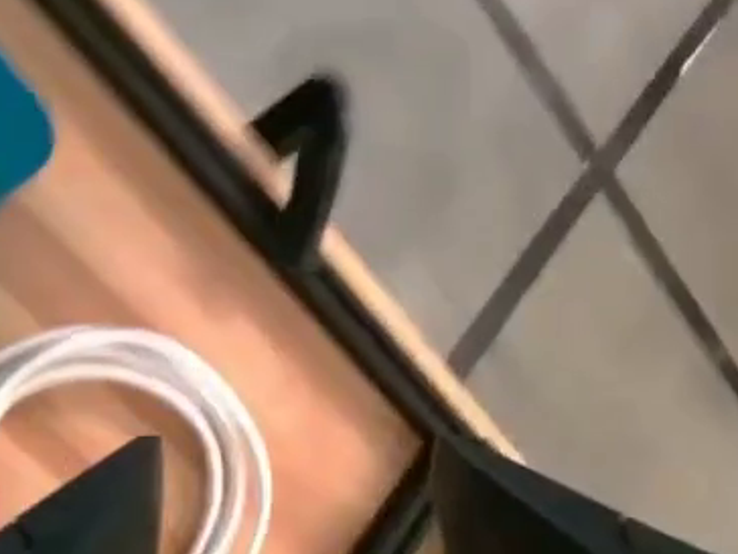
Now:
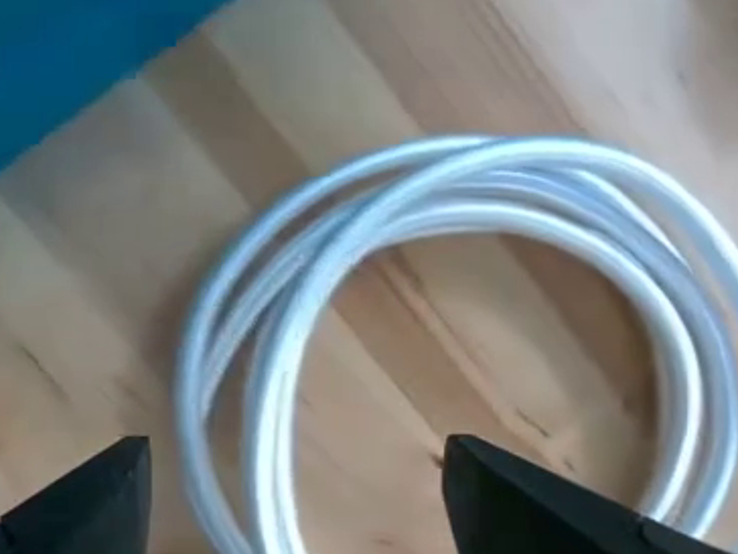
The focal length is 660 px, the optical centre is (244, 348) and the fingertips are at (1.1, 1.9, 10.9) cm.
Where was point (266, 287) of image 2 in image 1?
out of view
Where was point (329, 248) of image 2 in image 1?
out of view
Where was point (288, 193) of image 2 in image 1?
out of view
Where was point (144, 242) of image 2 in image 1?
out of view
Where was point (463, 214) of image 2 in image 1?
[81, 370]
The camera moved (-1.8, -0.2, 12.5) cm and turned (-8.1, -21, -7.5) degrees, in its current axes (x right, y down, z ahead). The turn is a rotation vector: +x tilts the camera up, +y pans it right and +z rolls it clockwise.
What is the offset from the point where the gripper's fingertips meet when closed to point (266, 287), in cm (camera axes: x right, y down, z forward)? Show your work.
Same point in image 1: out of view, so can't triangulate
Depth by eye ≈ 15.1 cm
Right of the camera = (x - centre x) × depth / focal length = (266 - 244) × 15.1 / 660 = 0.5 cm
Down from the camera = (y - centre y) × depth / focal length = (287 - 348) × 15.1 / 660 = -1.4 cm
Offset = (right, down, depth) - fingertips = (0.5, -1.4, 15.1) - (1.1, 1.9, 10.9) = (-0.6, -3.3, 4.2) cm
Between the fingers? no
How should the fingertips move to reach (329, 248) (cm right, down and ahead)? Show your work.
Same point in image 1: out of view, so can't triangulate
Depth by eye ≈ 14.4 cm
Right of the camera = (x - centre x) × depth / focal length = (329 - 244) × 14.4 / 660 = 1.9 cm
Down from the camera = (y - centre y) × depth / focal length = (248 - 348) × 14.4 / 660 = -2.2 cm
Offset = (right, down, depth) - fingertips = (1.9, -2.2, 14.4) - (1.1, 1.9, 10.9) = (0.8, -4.1, 3.5) cm
Between the fingers? no
